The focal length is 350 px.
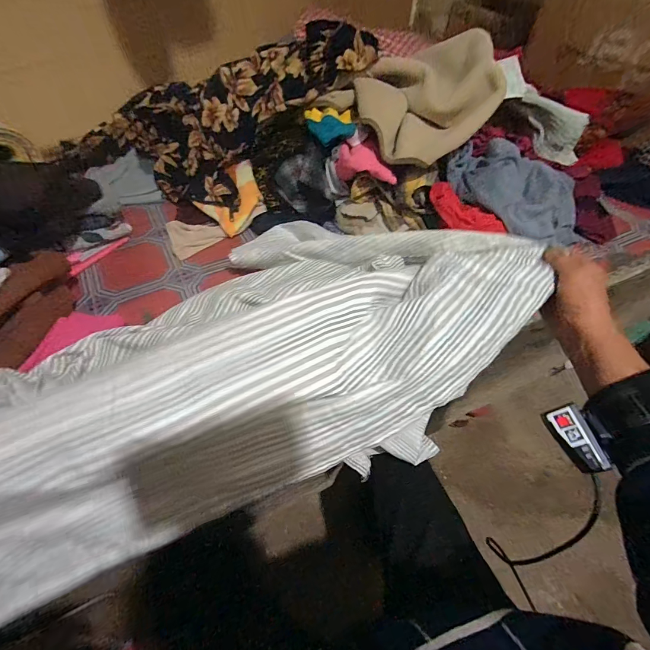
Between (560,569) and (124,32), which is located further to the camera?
(124,32)

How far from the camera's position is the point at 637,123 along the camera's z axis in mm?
1074

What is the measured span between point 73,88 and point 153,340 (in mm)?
1288

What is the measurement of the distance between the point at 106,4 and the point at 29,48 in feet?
0.925

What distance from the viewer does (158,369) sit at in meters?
0.250

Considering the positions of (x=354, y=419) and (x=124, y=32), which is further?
(x=124, y=32)

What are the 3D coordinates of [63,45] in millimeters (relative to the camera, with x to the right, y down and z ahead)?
(-839, -889, 1203)

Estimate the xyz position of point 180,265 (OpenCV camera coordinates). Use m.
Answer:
(-0.300, -0.119, 0.748)

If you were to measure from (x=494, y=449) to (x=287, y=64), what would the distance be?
3.806ft

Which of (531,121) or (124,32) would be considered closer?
(531,121)

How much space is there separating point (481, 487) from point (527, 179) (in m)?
0.897

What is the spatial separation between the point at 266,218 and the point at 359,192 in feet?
0.714

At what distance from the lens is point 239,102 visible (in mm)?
811

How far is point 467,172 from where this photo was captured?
80.1 centimetres

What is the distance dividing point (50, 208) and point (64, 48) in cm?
86.6

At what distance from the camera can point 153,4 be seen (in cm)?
129.9

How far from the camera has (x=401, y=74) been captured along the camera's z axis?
75.0cm

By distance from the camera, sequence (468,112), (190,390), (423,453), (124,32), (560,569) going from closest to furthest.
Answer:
(190,390) → (423,453) → (468,112) → (560,569) → (124,32)

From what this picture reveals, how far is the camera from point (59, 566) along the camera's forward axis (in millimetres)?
277

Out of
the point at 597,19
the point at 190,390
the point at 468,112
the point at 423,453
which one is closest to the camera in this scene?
the point at 190,390

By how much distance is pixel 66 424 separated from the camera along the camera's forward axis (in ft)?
0.745

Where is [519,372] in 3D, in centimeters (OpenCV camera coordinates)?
(55.5, 14.1, 100.8)

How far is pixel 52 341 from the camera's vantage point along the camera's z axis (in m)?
0.558
